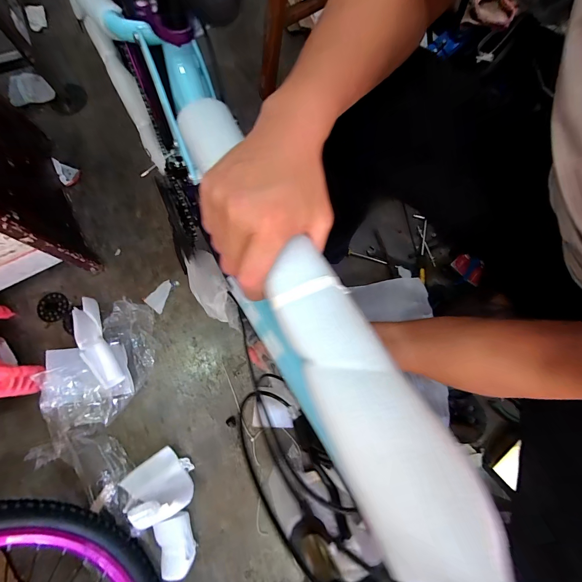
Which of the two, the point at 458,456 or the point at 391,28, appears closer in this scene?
the point at 458,456

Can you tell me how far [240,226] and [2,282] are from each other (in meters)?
0.848

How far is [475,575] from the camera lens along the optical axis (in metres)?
0.131

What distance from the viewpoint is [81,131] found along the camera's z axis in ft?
2.792

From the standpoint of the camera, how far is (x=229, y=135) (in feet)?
1.170

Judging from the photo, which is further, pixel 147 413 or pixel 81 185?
pixel 81 185

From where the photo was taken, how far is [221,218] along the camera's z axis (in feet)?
0.737

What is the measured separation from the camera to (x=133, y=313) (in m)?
0.738

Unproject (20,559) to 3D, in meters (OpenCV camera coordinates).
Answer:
(-0.593, 0.589, 0.647)

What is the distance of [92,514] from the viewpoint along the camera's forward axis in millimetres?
605

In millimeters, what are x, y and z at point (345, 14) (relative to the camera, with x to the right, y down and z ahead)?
(46, -235, 251)

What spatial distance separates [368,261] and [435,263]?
0.574ft

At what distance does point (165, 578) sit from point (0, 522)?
312 millimetres

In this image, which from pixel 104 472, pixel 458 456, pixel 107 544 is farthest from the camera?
pixel 104 472

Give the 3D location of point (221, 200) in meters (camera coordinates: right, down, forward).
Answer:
(-0.052, -0.067, 0.219)

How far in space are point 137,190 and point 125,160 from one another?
0.323 feet

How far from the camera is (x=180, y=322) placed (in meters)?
0.750

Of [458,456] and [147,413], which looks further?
[147,413]

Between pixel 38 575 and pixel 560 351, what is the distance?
106.5 cm

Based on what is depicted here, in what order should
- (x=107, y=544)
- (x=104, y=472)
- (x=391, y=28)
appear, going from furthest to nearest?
(x=104, y=472), (x=107, y=544), (x=391, y=28)

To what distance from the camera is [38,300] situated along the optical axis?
76.2 centimetres

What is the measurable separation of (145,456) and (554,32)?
1195 mm

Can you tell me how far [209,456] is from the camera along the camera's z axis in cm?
69.4
